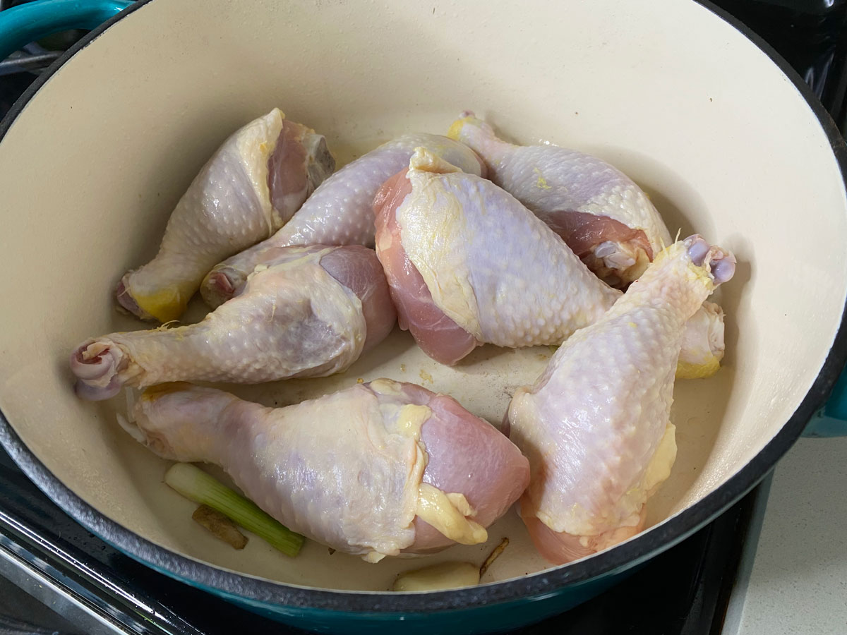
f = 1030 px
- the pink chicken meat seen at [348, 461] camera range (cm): 34.2
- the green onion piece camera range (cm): 37.2
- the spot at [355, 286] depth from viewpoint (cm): 38.7
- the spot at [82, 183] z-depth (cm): 39.3
